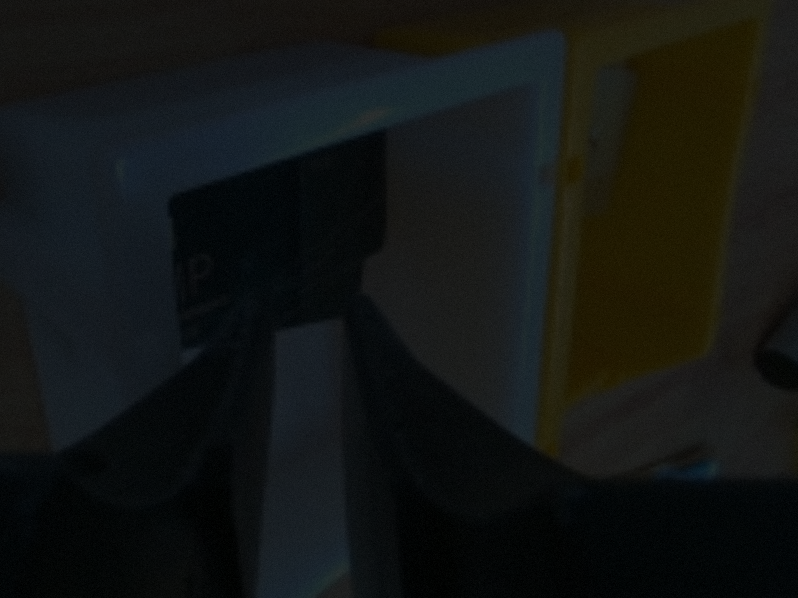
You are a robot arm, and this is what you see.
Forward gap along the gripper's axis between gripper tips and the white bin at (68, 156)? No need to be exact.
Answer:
23 millimeters
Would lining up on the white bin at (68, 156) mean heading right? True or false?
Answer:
false
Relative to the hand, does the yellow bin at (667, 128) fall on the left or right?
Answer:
right
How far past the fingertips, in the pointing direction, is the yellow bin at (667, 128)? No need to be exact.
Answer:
126 millimeters
